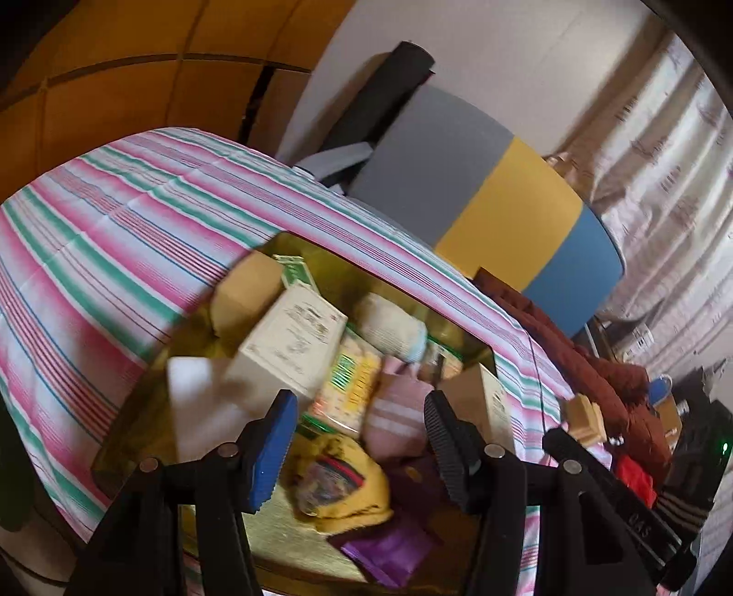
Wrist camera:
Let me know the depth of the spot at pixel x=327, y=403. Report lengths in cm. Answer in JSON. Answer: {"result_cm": 20.6}
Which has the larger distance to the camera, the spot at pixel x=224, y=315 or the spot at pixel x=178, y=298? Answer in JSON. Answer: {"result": "spot at pixel x=178, y=298"}
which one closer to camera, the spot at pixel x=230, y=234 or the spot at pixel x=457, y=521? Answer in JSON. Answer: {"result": "spot at pixel x=457, y=521"}
